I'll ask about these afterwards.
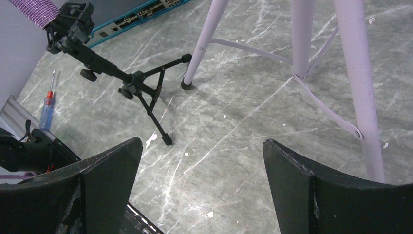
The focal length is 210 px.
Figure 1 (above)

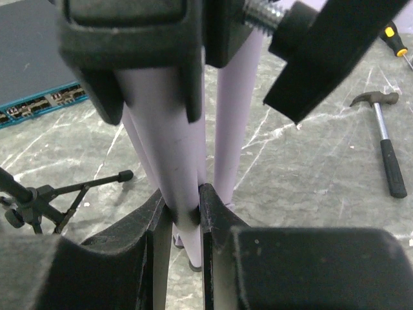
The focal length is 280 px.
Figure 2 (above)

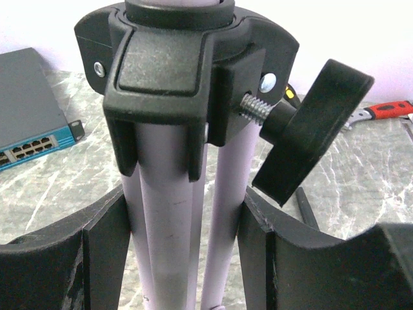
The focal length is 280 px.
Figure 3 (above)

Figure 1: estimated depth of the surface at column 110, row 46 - 21 in
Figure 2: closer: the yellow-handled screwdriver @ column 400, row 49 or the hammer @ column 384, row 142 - the hammer
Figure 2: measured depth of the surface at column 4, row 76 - 17 in
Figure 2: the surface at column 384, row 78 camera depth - 18 in
